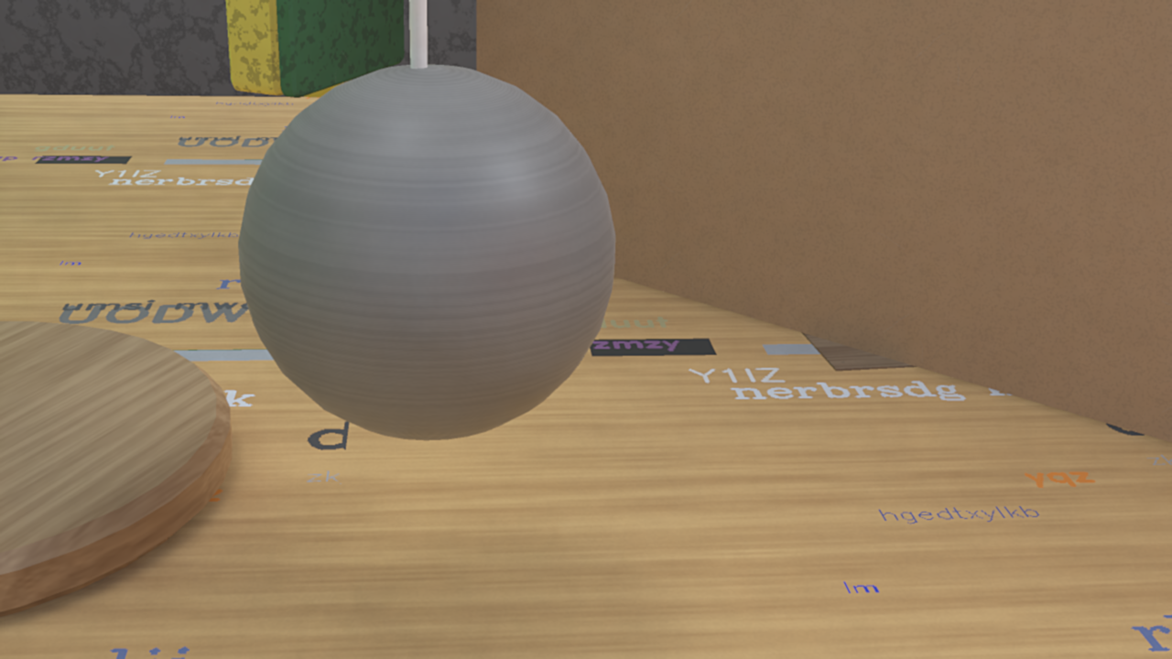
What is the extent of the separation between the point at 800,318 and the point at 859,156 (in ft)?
0.180

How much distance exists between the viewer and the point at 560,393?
37.8 cm

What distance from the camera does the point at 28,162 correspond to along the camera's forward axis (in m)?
0.574

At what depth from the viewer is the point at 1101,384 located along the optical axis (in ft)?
1.204

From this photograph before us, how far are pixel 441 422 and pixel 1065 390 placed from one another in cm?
20.7

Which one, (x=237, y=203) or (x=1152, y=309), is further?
(x=237, y=203)

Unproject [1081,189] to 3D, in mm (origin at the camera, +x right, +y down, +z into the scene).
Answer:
(127, -36, 356)

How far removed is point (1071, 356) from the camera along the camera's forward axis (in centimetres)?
37.0

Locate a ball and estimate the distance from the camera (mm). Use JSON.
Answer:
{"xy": [427, 252], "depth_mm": 216}

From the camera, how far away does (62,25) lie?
412.1cm

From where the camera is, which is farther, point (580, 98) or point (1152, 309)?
point (580, 98)

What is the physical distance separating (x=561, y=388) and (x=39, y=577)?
0.498 feet

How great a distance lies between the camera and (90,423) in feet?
1.051

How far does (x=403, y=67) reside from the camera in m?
0.240

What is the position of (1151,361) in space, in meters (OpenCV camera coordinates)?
(0.145, 0.008, 0.357)

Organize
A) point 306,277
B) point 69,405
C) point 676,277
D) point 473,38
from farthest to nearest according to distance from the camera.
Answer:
point 473,38
point 676,277
point 69,405
point 306,277

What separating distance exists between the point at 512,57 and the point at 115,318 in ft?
0.505

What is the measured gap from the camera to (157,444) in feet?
1.022
